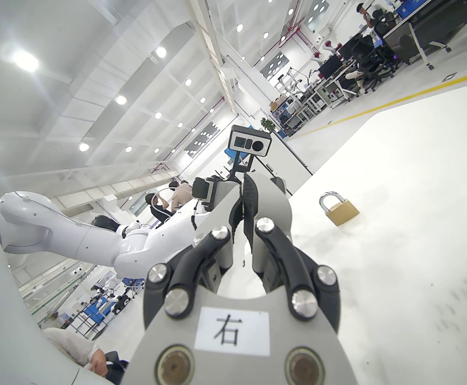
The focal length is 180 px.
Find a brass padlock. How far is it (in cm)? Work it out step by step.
Pixel: (343, 212)
Edge pixels: (328, 216), (345, 199)
Apparent size = sqrt((345 - 328)^2 + (216 - 199)^2) = 24 px
Physical size: about 4.2 cm
Depth = focal length * physical size / apparent size = 180 * 4.2 / 24 = 31.5 cm
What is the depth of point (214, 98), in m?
6.050
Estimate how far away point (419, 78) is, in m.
2.171
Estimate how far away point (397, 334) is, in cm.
13.9
